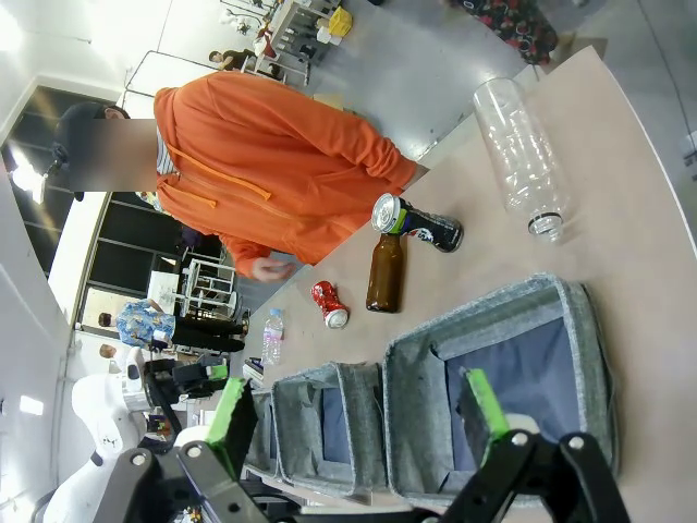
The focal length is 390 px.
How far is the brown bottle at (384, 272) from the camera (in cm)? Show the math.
Actual size ≈ 5.5 cm
Endpoints: (370, 271), (401, 275)
Apparent size = √((401 − 370)² + (275 − 271)²) = 31 px
Depth = focal length × actual size / apparent size = 390 × 5.5 / 31 = 69.2 cm
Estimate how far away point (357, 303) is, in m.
0.80
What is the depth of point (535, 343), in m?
0.41
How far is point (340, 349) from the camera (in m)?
0.83
